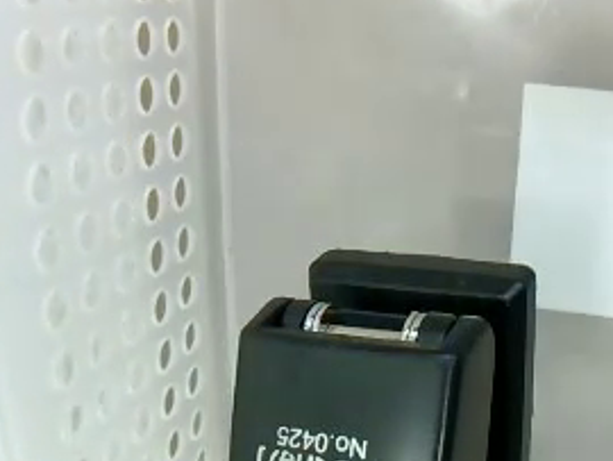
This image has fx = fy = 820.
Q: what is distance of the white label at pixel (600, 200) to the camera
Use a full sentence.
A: The z-distance from the camera to the white label at pixel (600, 200) is 17.2 cm.
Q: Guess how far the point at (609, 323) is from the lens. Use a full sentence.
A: The point at (609, 323) appears at a camera distance of 17.7 cm.
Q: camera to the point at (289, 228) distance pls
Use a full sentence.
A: Looking through the camera, the point at (289, 228) is about 19.7 cm away.
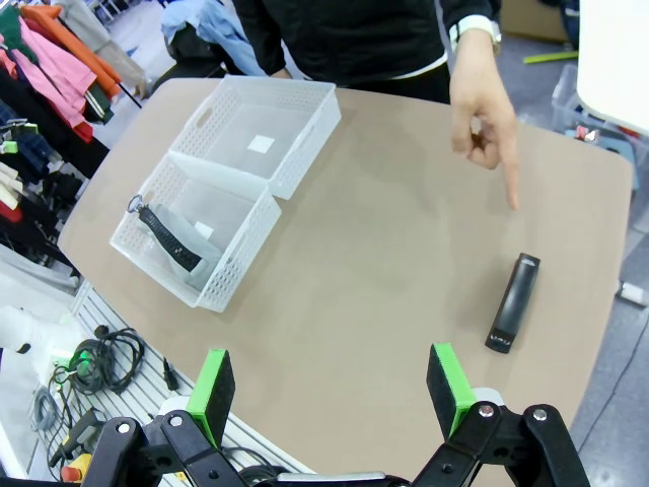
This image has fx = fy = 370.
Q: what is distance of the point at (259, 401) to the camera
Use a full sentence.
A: The z-distance from the camera to the point at (259, 401) is 48.3 cm.
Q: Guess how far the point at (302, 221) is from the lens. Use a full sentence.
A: The point at (302, 221) appears at a camera distance of 58.2 cm.
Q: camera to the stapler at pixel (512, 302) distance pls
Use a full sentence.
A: Looking through the camera, the stapler at pixel (512, 302) is about 37.6 cm away.
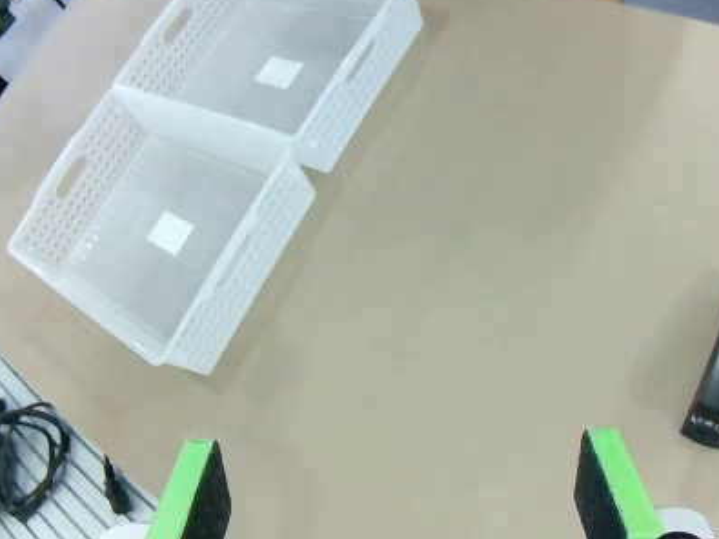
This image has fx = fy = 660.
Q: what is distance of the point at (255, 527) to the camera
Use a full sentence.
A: The z-distance from the camera to the point at (255, 527) is 49.8 cm.
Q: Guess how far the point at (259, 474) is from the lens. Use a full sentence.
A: The point at (259, 474) appears at a camera distance of 51.5 cm.
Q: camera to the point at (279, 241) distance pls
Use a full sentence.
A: Looking through the camera, the point at (279, 241) is about 58.2 cm away.
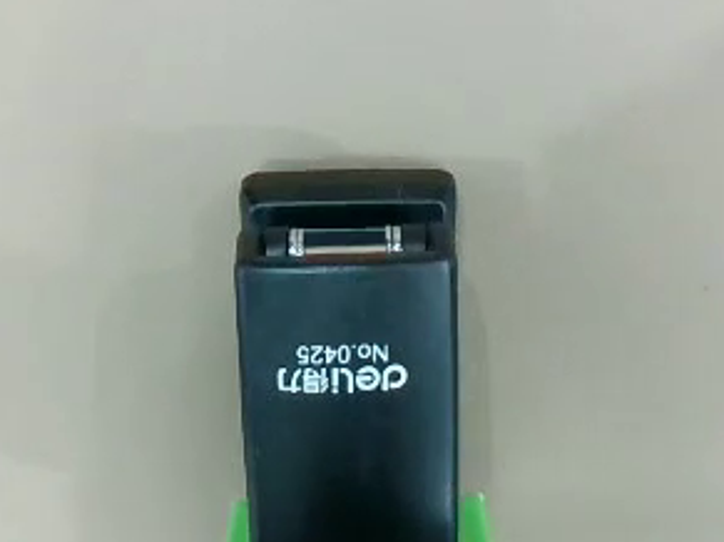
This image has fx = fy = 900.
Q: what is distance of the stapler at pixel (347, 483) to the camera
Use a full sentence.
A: The z-distance from the camera to the stapler at pixel (347, 483) is 11.5 cm.
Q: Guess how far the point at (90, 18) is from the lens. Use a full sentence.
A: The point at (90, 18) appears at a camera distance of 13.2 cm.
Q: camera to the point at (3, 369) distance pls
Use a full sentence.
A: Looking through the camera, the point at (3, 369) is about 16.5 cm away.
